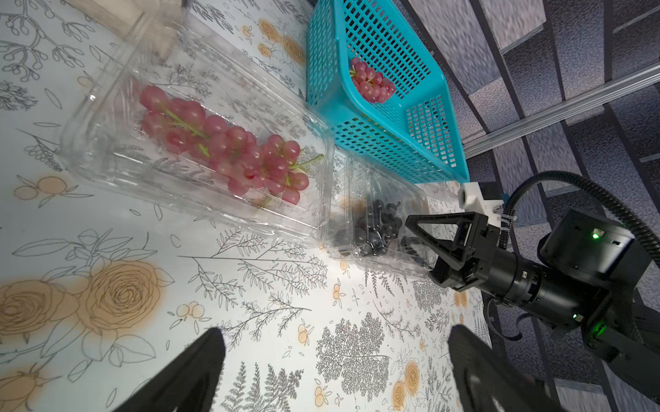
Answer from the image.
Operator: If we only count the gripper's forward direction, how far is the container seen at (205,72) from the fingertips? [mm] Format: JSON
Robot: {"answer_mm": 207}
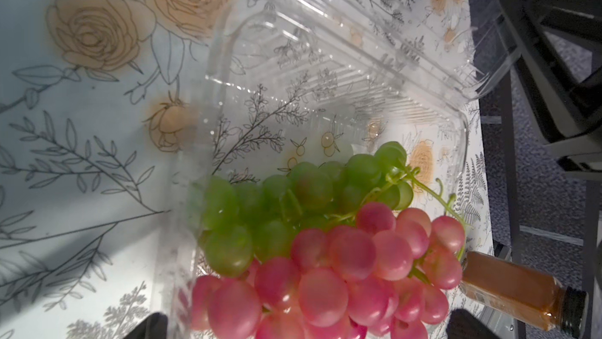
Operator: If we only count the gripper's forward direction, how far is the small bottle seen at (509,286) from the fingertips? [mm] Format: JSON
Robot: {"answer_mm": 150}
